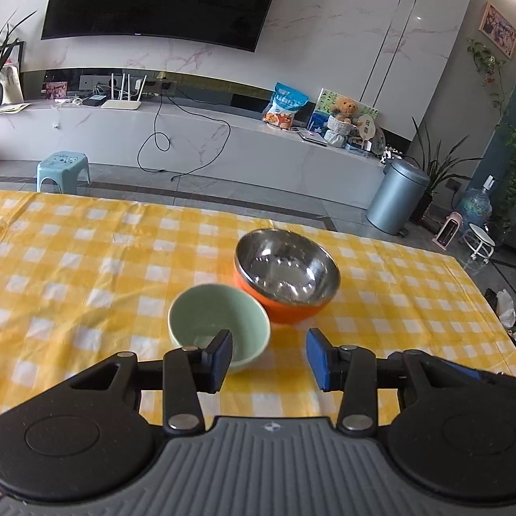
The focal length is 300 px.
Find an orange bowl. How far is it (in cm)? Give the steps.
Position in the image: (286, 274)
Edges: (243, 236), (327, 303)
Apparent span = √((327 − 243)² + (303 − 236)²) = 107 px
Actual span ≈ 12.5 cm
Depth = focal length × actual span / apparent span = 300 × 12.5 / 107 = 35.0 cm
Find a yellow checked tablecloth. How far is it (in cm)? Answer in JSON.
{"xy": [72, 270], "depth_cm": 31.3}
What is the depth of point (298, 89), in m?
1.436
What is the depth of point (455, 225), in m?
1.627
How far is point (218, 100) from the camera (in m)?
1.439
